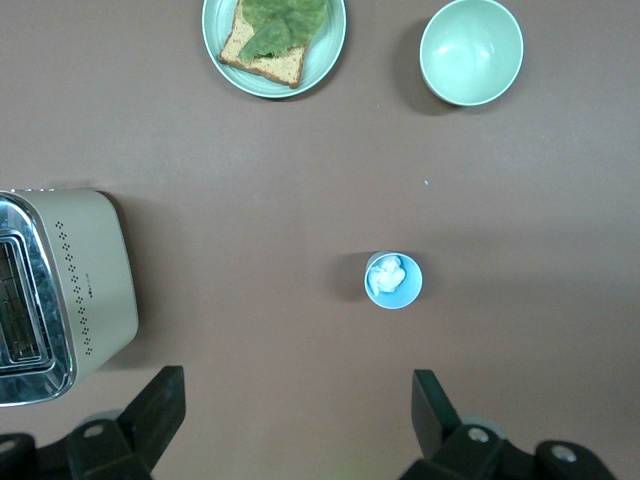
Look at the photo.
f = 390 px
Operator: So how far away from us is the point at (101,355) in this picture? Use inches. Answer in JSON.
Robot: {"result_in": 19.8}
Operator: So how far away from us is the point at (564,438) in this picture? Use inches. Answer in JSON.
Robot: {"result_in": 25.1}
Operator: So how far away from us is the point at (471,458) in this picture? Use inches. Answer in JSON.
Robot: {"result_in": 3.8}
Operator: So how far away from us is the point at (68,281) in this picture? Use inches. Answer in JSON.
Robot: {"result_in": 17.8}
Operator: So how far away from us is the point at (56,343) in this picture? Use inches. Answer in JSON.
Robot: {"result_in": 17.4}
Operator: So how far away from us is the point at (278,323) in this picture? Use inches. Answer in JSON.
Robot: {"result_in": 24.3}
